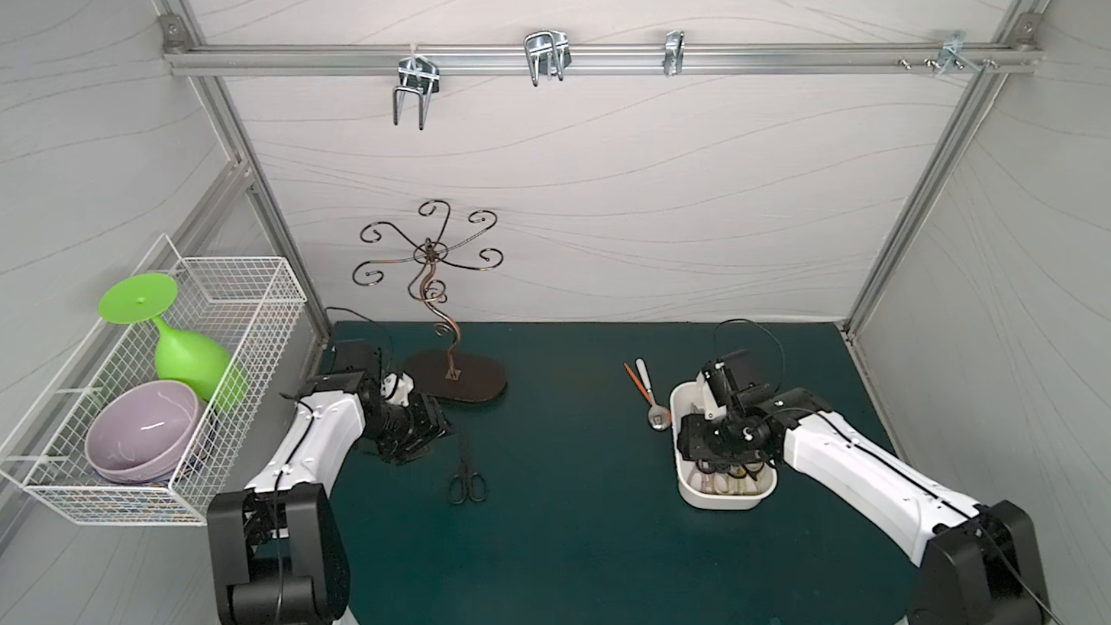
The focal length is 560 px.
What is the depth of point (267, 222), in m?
1.025
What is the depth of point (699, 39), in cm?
81.2
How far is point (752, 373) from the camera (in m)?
0.696
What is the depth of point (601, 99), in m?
0.898
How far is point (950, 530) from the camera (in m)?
0.458
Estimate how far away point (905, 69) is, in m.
0.793
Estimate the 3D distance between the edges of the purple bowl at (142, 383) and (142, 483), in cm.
12.1
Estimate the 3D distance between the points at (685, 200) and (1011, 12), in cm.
51.7
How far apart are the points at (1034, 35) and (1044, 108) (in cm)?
10.5
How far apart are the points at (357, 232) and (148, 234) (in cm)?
28.1
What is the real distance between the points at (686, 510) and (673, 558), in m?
0.084
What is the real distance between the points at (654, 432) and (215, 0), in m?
0.962
